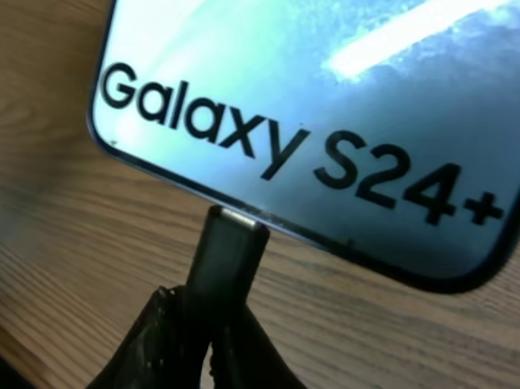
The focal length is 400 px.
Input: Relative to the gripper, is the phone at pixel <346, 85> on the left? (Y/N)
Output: N
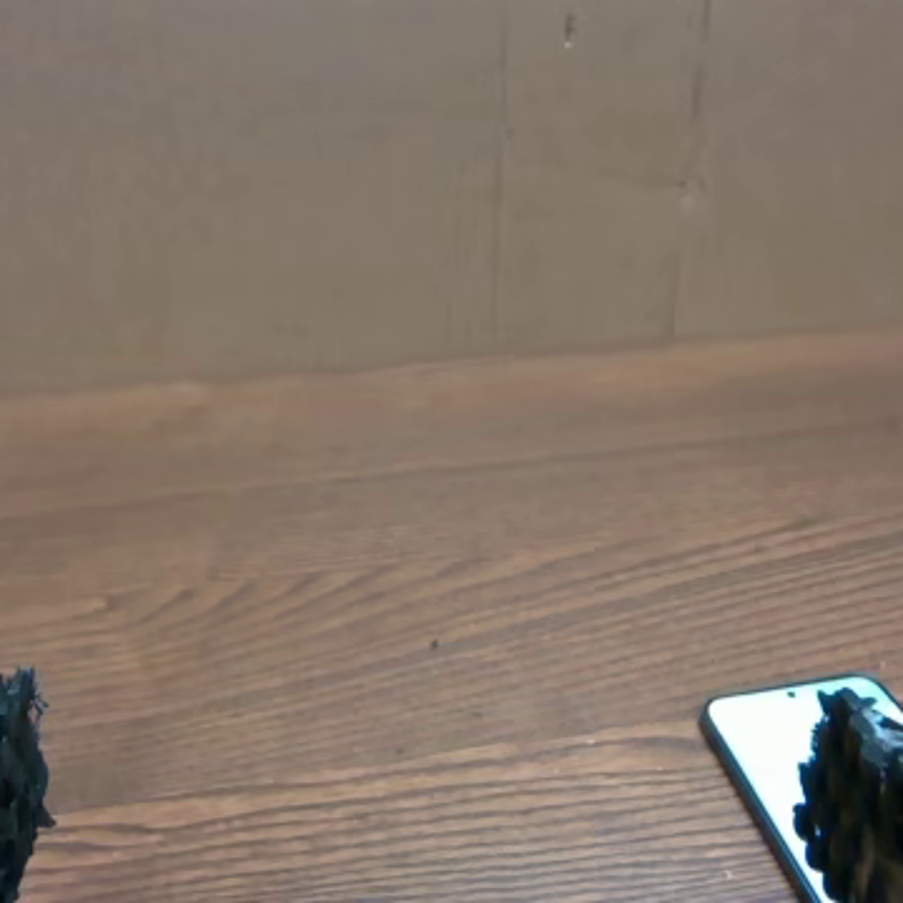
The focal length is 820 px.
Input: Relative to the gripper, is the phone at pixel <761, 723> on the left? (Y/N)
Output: N
